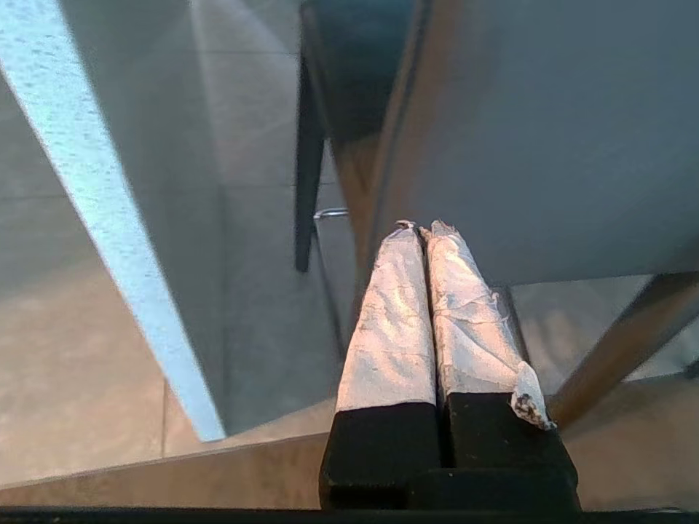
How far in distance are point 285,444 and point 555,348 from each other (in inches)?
21.93

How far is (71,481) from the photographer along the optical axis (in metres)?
0.717

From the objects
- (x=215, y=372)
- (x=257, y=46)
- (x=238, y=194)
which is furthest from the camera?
(x=257, y=46)

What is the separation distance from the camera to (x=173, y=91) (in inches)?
21.66

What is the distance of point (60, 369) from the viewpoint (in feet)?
2.688

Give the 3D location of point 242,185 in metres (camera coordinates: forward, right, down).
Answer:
(1.120, -0.244, -0.178)

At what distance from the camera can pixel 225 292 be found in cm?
94.2

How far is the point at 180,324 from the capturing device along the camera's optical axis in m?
0.482

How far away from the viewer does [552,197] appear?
0.886 ft

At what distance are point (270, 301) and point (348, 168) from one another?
58.8 centimetres

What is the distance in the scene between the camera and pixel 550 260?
0.327 metres

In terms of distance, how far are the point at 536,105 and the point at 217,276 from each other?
0.727 m

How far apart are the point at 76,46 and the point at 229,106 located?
3.567 feet

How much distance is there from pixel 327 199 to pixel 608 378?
0.723m

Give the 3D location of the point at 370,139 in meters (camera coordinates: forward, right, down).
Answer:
(0.391, 0.018, -0.101)

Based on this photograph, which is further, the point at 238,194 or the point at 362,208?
the point at 238,194

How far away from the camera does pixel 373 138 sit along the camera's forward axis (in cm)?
39.1

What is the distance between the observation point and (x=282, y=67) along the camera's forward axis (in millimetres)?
1415

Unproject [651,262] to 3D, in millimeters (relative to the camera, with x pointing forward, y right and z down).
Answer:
(354, 236, 0)

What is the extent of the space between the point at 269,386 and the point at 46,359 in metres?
0.378

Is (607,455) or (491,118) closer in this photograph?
(491,118)

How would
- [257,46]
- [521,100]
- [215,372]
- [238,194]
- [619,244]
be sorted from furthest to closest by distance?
1. [257,46]
2. [238,194]
3. [215,372]
4. [619,244]
5. [521,100]

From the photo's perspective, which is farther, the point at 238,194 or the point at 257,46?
the point at 257,46
